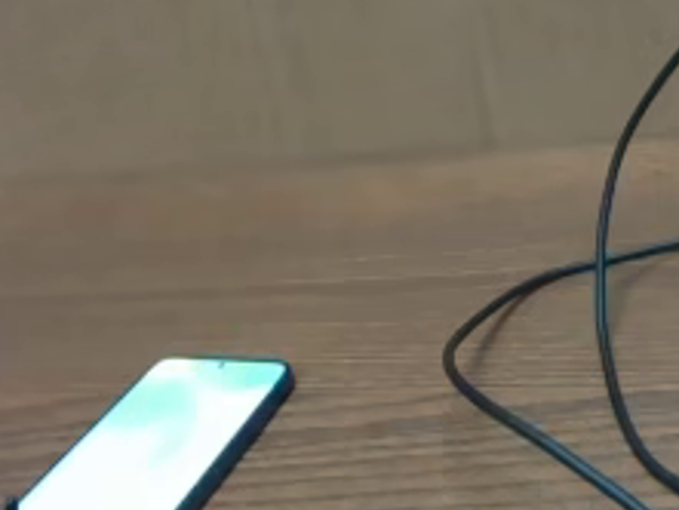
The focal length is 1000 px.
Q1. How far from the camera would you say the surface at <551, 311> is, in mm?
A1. Maybe 467 millimeters.

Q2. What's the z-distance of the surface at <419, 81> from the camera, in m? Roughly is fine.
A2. The surface at <419, 81> sits about 0.65 meters away.

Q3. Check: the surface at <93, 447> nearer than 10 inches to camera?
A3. Nope

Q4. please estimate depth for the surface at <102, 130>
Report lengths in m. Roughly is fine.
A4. About 0.76 meters.

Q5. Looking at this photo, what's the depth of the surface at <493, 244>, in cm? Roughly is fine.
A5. Roughly 54 centimeters from the viewpoint.

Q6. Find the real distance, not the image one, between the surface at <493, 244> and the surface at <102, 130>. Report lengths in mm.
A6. It's about 344 millimeters.

